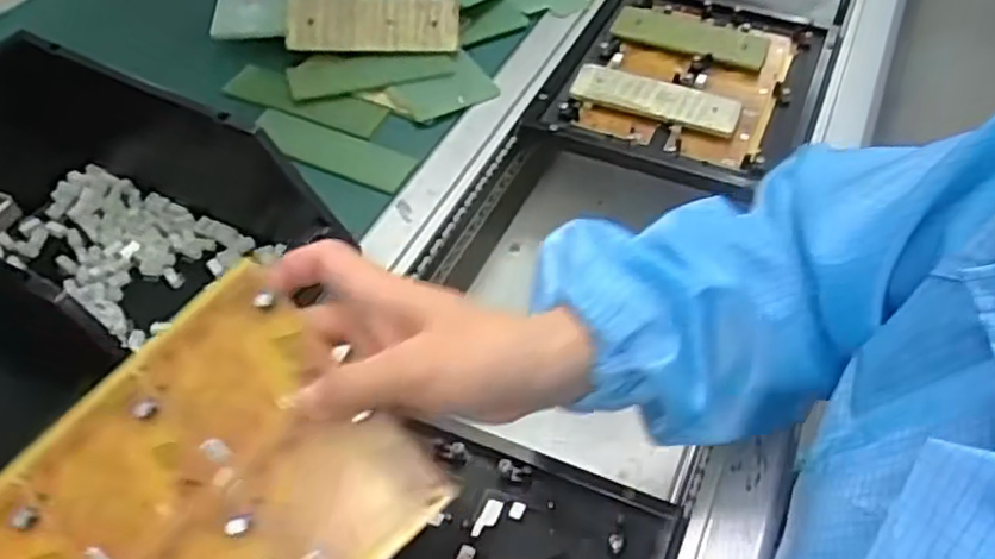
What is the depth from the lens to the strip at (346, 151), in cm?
62.7
